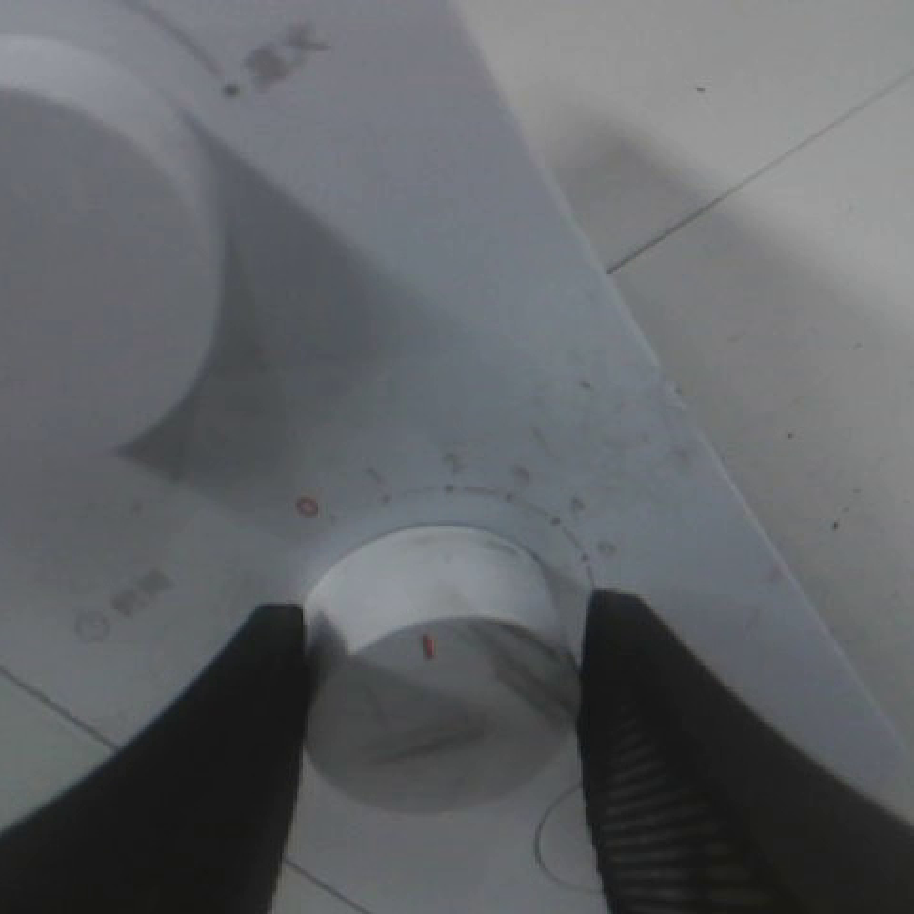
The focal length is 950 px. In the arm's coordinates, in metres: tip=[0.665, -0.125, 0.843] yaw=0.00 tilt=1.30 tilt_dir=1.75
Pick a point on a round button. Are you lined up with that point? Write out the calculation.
Round button: pixel (25, 219)
Where the gripper would land, going straight down: (439, 667)
Gap right in the picture: about 0.003 m
Gap up in the picture: about 0.003 m
Picture right, in the arm's axes = (cos(yaw), sin(yaw)) = (cos(0.00), sin(0.00)) = (1.000, 0.000)
Picture up, in the arm's axes = (-sin(yaw), cos(yaw)) = (0.000, 1.000)
Move = gap right * picture right + gap up * picture up = 0.003 * (1.000, 0.000) + 0.003 * (0.000, 1.000) = (0.003, 0.003) m
New position = tip + move = (0.665, -0.125) + (0.003, 0.003) = (0.668, -0.122) m
Length of the move = sqrt(0.003^2 + 0.003^2) = 0.004 m
Lined up (within 0.02 m)? 0.004 < 0.02, so yes
